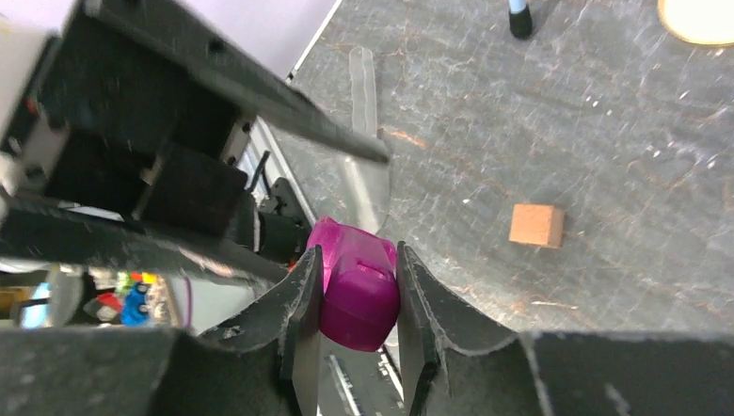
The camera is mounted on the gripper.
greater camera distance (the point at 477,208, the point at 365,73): point at 365,73
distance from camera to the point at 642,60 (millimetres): 304
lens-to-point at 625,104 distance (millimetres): 306
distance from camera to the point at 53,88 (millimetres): 141
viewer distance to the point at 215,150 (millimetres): 196
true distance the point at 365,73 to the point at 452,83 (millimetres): 117
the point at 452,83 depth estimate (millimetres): 422
